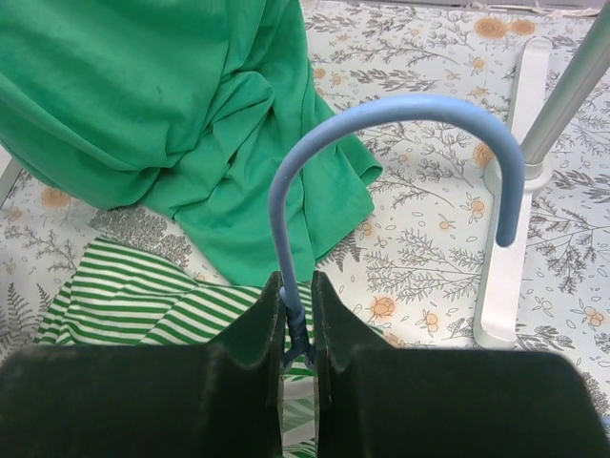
- the surface at (x=499, y=318) observed depth: 12.6 inches
- spatial distance the surface at (x=426, y=63) to the surface at (x=363, y=343): 18.8 inches
- the surface at (x=426, y=63) distance to camera: 18.5 inches
- depth reading for the surface at (x=518, y=399): 1.2 inches
- the surface at (x=400, y=336) depth from viewpoint: 13.4 inches
